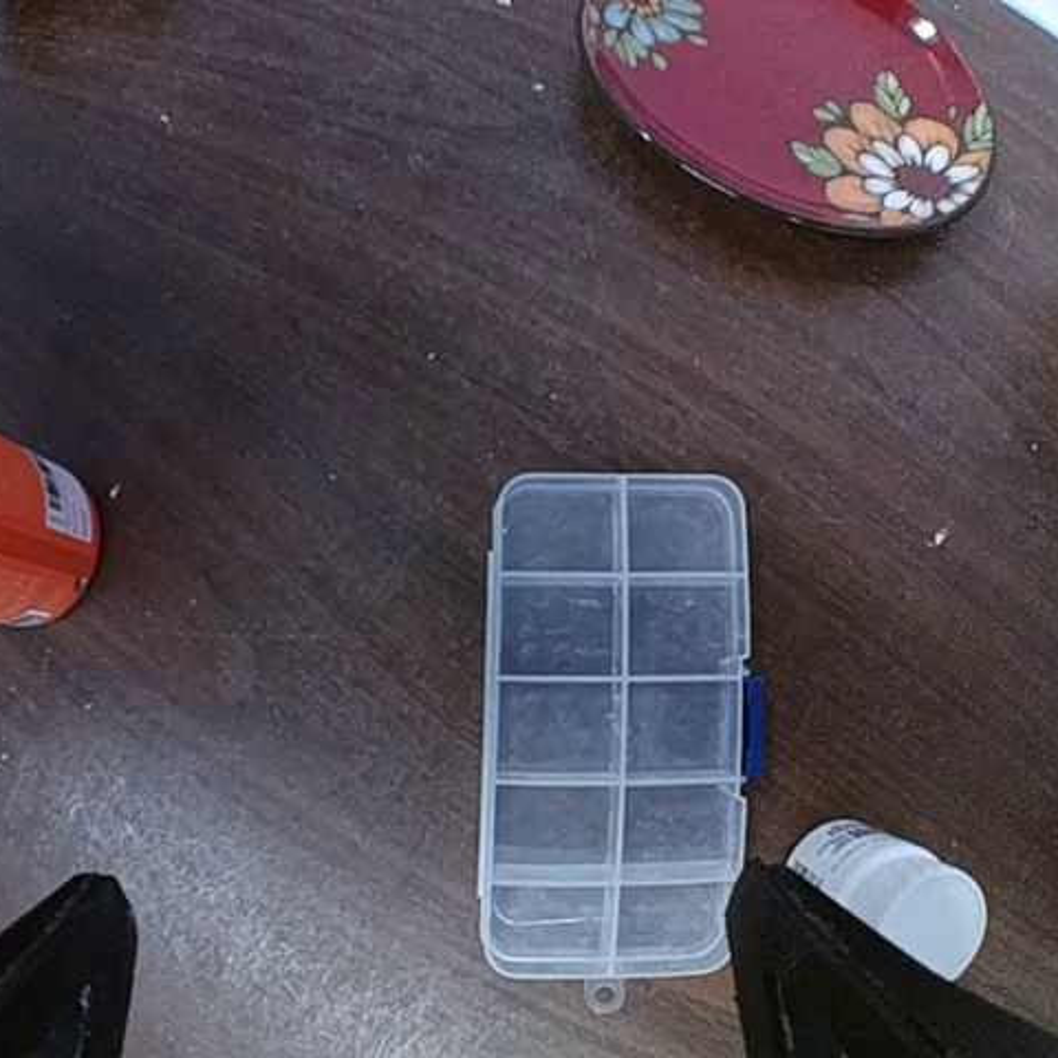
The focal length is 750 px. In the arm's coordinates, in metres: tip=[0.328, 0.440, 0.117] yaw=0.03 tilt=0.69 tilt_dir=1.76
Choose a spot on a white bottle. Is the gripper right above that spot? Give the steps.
White bottle: pixel (884, 880)
Going straight down, the gripper lands at: (478, 828)
Error right in the picture: about 0.093 m
Error up in the picture: about -0.014 m
Picture right, in the arm's axes = (cos(yaw), sin(yaw)) = (cos(0.03), sin(0.03)) = (1.000, 0.030)
Picture up, in the arm's axes = (-sin(yaw), cos(yaw)) = (-0.030, 1.000)
Move = error right * picture right + error up * picture up = 0.093 * (1.000, 0.030) + (-0.014) * (-0.030, 1.000) = (0.093, -0.011) m
Target = tip + move = (0.328, 0.440) + (0.093, -0.011) = (0.421, 0.429) m
Distance to move = sqrt(0.093^2 + (-0.011)^2) = 0.094 m
Lined up (within 0.02 m)? 0.094 >= 0.02, so no
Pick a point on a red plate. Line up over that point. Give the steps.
Red plate: pixel (836, 111)
Going straight down, the gripper lands at: (478, 828)
Error right in the picture: about 0.141 m
Error up in the picture: about 0.223 m
Picture right, in the arm's axes = (cos(yaw), sin(yaw)) = (cos(0.03), sin(0.03)) = (1.000, 0.030)
Picture up, in the arm's axes = (-sin(yaw), cos(yaw)) = (-0.030, 1.000)
Move = error right * picture right + error up * picture up = 0.141 * (1.000, 0.030) + 0.223 * (-0.030, 1.000) = (0.134, 0.227) m
Target = tip + move = (0.328, 0.440) + (0.134, 0.227) = (0.462, 0.667) m
Distance to move = sqrt(0.134^2 + 0.227^2) = 0.264 m
Lined up before moving (within 0.02 m)? 0.264 >= 0.02, so no
